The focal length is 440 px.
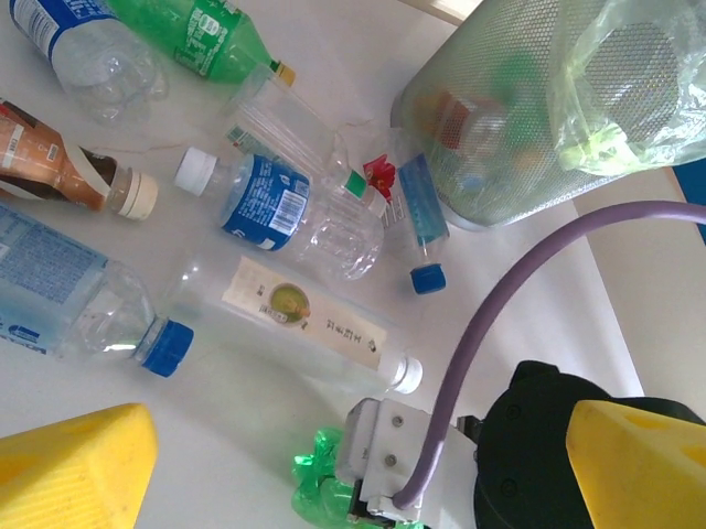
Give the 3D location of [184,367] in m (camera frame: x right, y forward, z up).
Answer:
(-0.114, 0.292, -0.070)

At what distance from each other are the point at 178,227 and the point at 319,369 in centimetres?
14.8

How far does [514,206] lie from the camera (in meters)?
0.469

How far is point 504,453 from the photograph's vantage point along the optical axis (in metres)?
0.160

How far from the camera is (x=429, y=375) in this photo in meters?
0.415

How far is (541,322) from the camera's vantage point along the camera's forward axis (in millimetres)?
551

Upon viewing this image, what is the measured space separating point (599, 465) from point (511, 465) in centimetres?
8.1

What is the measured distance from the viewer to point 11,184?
0.784 feet

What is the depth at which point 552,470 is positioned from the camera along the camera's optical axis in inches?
5.74

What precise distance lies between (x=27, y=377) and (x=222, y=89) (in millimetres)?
267

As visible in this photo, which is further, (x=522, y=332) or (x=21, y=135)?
(x=522, y=332)

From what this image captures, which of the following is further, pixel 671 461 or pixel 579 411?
pixel 579 411

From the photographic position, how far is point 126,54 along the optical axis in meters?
0.278

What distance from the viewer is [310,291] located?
11.93 inches

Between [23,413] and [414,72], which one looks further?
[414,72]

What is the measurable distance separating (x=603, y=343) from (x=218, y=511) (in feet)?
1.879

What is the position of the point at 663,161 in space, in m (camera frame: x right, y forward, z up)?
(0.264, 0.365, 0.087)
